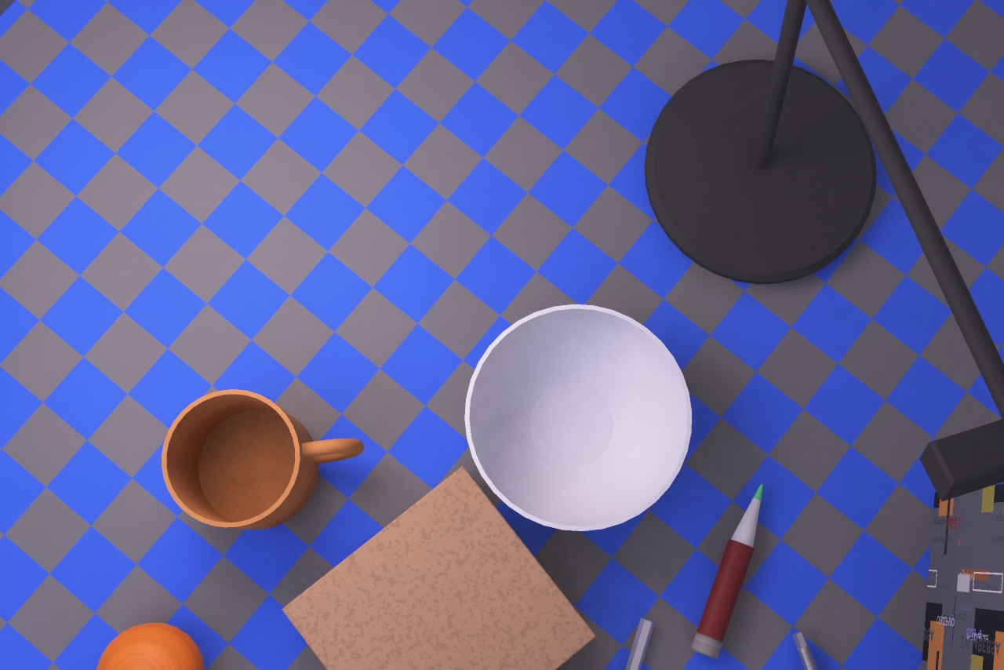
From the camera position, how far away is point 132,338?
0.859m

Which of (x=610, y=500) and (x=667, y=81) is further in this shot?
(x=667, y=81)

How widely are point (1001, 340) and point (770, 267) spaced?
0.587 feet

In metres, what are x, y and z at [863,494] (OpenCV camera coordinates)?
(0.257, 0.113, 0.850)

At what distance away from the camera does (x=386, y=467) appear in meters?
0.846

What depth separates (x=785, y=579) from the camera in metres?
0.838

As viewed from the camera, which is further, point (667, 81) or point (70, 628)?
point (667, 81)

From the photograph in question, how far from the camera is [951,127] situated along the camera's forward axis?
899mm

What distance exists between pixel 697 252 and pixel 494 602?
0.945 feet

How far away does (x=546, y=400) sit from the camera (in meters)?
0.853

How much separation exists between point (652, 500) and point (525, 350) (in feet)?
0.454

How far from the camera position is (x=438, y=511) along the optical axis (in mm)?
776

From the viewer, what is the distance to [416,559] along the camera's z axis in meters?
0.771

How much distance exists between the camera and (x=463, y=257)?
87.4cm

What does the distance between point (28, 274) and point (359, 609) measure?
34.7 centimetres

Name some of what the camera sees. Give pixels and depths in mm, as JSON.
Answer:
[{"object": "box", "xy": [441, 595], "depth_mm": 767}, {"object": "mug", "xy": [244, 460], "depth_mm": 841}]

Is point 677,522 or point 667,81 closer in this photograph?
point 677,522

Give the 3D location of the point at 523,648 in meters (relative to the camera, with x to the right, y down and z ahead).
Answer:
(0.014, 0.199, 0.762)
